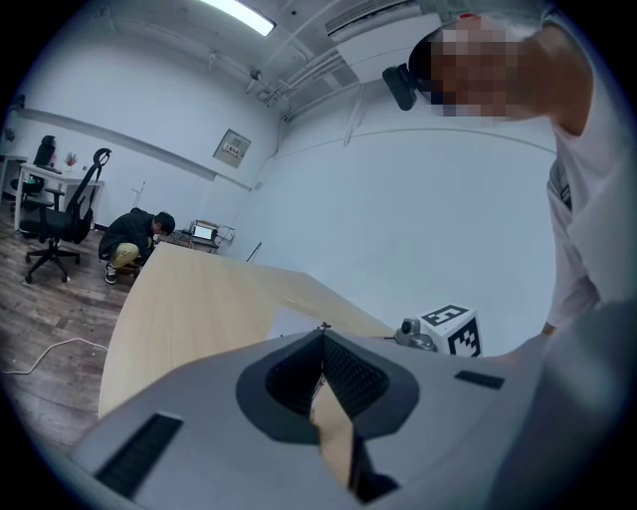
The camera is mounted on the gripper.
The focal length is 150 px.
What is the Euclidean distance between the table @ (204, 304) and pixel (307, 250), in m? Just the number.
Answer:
1.00
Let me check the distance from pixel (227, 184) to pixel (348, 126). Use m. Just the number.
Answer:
2.11
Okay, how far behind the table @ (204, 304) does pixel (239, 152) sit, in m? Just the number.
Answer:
1.73
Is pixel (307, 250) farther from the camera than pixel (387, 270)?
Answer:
yep
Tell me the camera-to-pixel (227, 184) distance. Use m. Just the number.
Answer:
2.19
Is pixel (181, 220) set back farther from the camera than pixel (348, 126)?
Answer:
yep
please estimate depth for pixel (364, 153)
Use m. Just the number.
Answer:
1.11
